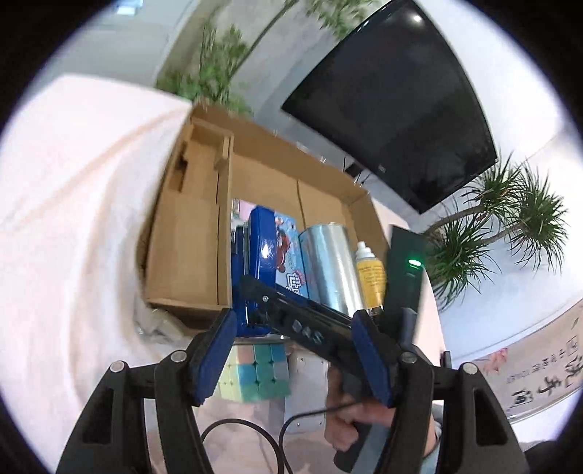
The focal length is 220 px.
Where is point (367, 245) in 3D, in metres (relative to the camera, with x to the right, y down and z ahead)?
(0.174, -0.003, 0.490)

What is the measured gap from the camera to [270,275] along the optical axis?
0.231 metres

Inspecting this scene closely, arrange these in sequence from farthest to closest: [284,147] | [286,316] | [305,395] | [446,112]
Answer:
1. [446,112]
2. [284,147]
3. [305,395]
4. [286,316]

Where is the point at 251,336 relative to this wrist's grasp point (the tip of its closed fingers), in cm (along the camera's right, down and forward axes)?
(-4.1, 5.6, 8.3)

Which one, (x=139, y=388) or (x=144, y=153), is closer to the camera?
(x=139, y=388)

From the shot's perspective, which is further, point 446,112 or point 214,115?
point 446,112

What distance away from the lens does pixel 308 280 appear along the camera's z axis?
30.8 cm

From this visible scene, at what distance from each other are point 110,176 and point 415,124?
1.030m

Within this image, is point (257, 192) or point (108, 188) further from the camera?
point (257, 192)

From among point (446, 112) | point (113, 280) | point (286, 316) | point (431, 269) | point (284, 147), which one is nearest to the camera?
point (286, 316)

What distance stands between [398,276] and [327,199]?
0.416 metres

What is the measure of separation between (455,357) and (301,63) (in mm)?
2463

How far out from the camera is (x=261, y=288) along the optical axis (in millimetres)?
179

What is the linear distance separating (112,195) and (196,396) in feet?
0.999

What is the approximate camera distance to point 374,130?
78.3 cm

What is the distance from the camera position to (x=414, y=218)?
151.7 centimetres

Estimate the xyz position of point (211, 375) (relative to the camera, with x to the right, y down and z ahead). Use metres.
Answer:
(-0.031, 0.049, 0.072)

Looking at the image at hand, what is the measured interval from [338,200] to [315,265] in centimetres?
30.6

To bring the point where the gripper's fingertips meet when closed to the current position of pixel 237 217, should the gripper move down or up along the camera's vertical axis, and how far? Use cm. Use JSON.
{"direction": "up", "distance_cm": 7.4}

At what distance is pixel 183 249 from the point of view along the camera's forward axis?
210mm

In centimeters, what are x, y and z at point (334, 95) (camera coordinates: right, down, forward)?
(15.3, -54.4, 65.6)

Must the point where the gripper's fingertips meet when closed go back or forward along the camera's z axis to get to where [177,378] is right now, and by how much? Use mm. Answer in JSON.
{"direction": "back", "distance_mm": 72}

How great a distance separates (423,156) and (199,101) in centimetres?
100.6

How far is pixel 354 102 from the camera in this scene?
0.676m

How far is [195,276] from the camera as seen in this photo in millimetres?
205

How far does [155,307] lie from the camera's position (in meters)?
0.167

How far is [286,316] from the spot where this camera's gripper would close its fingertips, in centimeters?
2.4
